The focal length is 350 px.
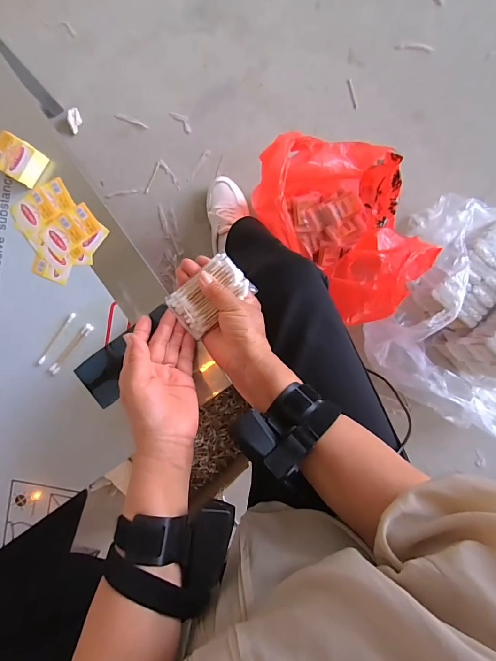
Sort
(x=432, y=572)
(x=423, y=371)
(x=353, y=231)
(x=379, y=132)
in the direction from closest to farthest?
(x=432, y=572), (x=423, y=371), (x=353, y=231), (x=379, y=132)

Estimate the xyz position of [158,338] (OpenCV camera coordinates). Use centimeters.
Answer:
(-9.9, 0.9, 39.0)

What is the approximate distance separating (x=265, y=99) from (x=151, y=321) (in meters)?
0.739

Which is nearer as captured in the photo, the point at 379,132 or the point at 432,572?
the point at 432,572

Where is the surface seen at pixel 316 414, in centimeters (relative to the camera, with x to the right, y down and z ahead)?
(6.5, 8.0, 33.6)

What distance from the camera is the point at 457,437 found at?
85.9cm

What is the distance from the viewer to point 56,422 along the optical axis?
427 mm

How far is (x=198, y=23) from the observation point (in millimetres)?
863

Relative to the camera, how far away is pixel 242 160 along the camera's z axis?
0.861m

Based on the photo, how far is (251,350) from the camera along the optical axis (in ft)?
1.184

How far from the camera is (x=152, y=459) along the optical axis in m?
0.314

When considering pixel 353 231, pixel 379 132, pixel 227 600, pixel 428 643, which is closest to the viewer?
pixel 428 643

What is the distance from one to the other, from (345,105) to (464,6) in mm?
340

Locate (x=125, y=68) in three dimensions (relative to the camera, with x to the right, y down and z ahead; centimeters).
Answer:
(-30.2, -64.7, 87.0)

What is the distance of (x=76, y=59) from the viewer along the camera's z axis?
86.1 cm

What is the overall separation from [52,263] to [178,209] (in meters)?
0.510

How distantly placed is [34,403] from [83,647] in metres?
0.258

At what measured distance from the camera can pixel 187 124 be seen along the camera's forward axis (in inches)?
33.91

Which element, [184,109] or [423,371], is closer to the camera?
[423,371]

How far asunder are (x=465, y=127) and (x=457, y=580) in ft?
3.205

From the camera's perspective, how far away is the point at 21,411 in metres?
0.426

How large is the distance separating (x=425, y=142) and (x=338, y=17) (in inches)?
14.25

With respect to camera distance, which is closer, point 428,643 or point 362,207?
point 428,643
